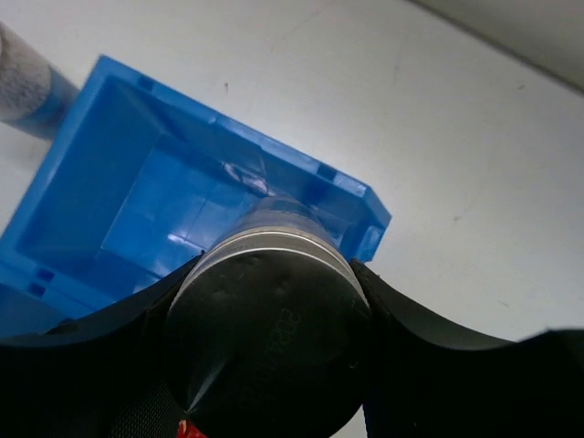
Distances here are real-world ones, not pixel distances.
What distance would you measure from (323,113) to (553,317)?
1.011ft

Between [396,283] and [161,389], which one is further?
[396,283]

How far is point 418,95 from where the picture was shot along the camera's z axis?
361 millimetres

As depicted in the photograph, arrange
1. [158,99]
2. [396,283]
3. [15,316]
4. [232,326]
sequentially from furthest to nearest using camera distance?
[396,283]
[15,316]
[158,99]
[232,326]

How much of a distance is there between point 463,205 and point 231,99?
0.254m

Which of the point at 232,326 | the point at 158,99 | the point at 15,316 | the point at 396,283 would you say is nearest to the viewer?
the point at 232,326

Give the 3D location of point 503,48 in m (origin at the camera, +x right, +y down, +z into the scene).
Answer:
(0.221, -0.184, 0.370)

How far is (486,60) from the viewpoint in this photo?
0.367 meters

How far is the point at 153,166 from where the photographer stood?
1.119ft

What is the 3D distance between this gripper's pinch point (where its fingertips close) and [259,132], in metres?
0.119

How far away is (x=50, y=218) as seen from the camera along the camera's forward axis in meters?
0.245

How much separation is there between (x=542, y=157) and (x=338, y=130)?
21.4 centimetres

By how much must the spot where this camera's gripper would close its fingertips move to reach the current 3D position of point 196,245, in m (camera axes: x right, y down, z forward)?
(-0.085, 0.004, 0.190)

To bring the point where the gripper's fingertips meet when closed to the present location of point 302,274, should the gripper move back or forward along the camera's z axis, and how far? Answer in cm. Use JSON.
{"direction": "back", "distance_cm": 6.2}

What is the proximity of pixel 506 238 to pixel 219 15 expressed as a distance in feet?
1.200

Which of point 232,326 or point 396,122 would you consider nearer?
point 232,326

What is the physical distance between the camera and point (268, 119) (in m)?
0.352

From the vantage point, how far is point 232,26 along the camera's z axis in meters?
0.355

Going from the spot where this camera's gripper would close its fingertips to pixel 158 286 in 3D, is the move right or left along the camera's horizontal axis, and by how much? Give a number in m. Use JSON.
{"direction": "left", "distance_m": 0.034}

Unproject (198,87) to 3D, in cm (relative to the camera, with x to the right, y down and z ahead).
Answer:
(-9.2, -13.5, 35.0)

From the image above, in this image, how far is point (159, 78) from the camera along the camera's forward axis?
34.8 cm

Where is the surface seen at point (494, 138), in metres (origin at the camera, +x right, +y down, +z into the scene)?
(0.207, -0.088, 0.363)

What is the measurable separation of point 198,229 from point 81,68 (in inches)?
7.68

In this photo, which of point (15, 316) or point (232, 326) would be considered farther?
point (15, 316)

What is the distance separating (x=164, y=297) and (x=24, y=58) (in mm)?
233

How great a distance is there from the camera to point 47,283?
226mm

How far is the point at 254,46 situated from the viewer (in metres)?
0.355
